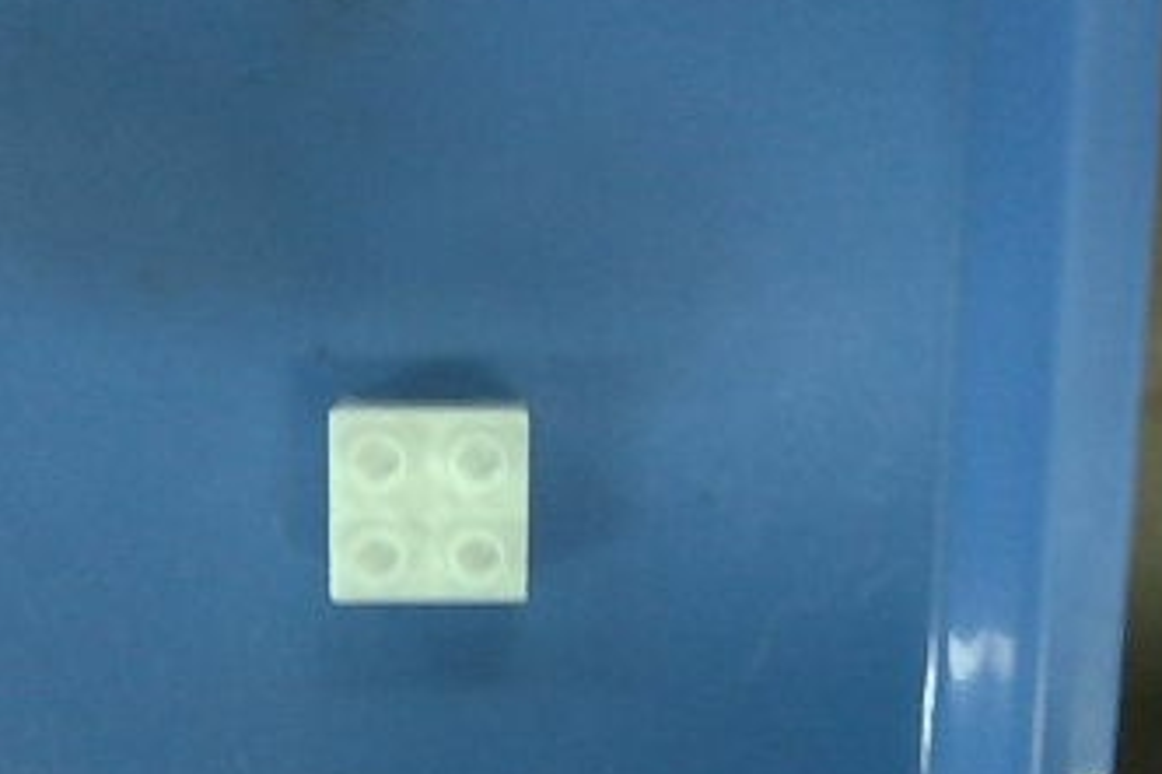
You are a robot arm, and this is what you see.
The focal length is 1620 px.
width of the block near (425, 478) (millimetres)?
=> About 31 mm
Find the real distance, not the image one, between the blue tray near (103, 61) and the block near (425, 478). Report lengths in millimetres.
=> About 86 mm
